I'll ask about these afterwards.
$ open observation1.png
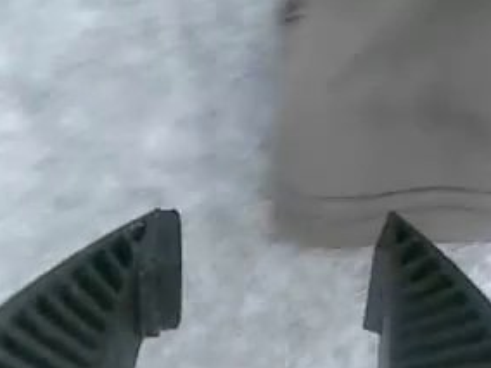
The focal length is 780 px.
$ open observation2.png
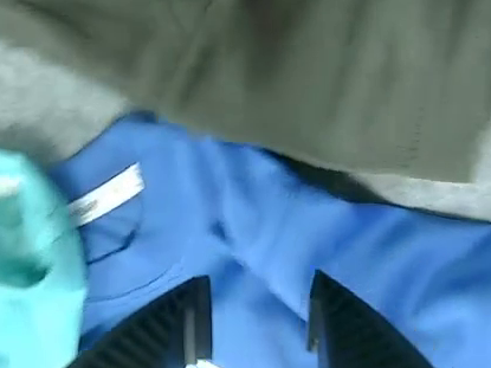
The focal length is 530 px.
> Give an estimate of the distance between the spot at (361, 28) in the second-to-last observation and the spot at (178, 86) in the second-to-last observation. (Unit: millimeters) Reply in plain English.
Close to 51 millimetres.
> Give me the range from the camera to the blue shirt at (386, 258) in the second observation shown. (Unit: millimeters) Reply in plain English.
Around 184 millimetres.
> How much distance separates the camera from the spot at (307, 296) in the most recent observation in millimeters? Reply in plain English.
It's about 184 millimetres away.
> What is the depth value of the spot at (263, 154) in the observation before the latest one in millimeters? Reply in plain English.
217 millimetres from the camera.
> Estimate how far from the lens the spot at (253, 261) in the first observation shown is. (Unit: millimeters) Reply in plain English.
The spot at (253, 261) in the first observation shown sits about 232 millimetres away.
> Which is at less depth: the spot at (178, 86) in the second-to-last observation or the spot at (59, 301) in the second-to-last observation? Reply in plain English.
That's the spot at (59, 301) in the second-to-last observation.
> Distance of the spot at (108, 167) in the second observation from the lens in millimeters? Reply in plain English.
I'd estimate 211 millimetres.
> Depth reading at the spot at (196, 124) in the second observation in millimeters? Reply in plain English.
It's about 192 millimetres away.
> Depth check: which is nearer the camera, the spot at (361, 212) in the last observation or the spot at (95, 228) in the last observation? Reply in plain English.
The spot at (361, 212) in the last observation.
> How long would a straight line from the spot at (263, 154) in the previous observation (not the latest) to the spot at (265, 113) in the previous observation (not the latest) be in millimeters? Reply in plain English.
About 12 millimetres, straight-line.
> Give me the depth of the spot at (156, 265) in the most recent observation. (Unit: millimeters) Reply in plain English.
It's roughly 228 millimetres from the lens.
